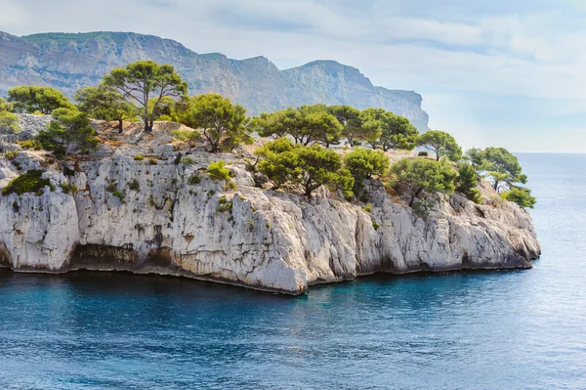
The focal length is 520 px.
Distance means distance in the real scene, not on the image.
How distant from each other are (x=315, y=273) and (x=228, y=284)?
43.5 ft

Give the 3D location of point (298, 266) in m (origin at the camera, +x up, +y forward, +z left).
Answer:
(-10.09, 73.38, -0.76)

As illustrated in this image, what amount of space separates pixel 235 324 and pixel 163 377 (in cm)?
1481

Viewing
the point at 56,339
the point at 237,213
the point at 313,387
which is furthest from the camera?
the point at 237,213

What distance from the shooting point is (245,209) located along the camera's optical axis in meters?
76.9

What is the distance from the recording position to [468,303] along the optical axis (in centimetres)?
7212

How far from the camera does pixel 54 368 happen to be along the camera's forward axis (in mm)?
47812

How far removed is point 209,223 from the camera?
78.6 metres

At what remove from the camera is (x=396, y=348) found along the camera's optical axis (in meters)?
55.0

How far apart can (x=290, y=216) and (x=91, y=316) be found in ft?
103

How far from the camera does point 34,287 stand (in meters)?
71.4

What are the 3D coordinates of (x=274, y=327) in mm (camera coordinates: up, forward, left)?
(-15226, 59406, 2071)

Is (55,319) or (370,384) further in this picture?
(55,319)

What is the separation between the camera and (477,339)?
193 feet

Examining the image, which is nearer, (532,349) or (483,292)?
(532,349)

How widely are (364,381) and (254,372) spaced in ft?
33.5

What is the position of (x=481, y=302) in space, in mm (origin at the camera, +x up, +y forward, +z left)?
(-15042, 72562, -26324)

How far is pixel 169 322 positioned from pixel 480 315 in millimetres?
39271

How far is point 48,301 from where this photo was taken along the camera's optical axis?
66.0 m

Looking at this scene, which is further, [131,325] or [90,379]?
[131,325]

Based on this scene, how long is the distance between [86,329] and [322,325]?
26.6 meters

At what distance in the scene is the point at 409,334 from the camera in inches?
2333

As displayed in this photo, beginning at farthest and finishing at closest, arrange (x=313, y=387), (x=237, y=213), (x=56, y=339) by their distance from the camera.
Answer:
(x=237, y=213)
(x=56, y=339)
(x=313, y=387)
